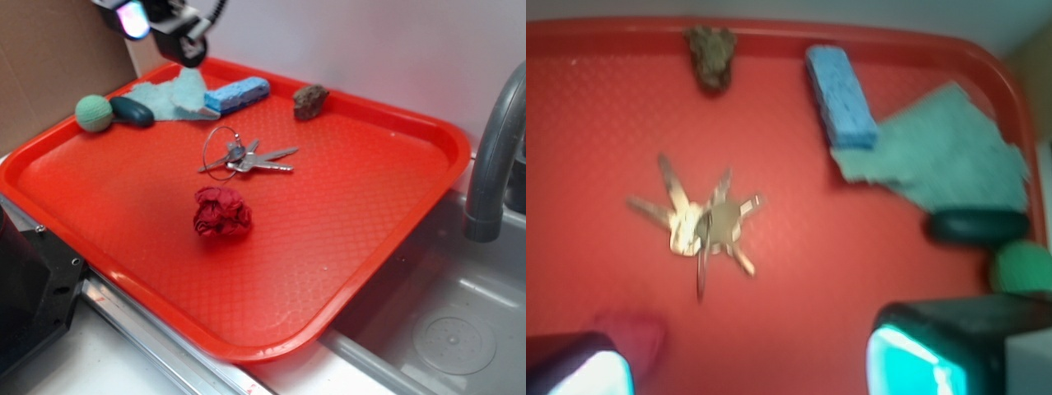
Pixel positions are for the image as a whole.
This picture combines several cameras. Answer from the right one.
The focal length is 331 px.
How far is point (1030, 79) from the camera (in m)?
0.206
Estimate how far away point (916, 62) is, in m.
0.224
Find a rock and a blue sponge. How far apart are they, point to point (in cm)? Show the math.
Rock: pixel (711, 54), depth ≈ 20.5 cm
Blue sponge: pixel (838, 97), depth ≈ 20.4 cm
Offset across the image ≈ 8.5 cm
Depth offset = 20.5 - 20.4 = 0.1 cm
Straight-line distance = sqrt(offset across the image^2 + depth offset^2) = sqrt(8.5^2 + 0.1^2) = 8.5 cm
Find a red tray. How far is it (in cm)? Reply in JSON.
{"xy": [571, 103], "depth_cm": 21.1}
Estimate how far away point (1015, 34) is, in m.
0.205
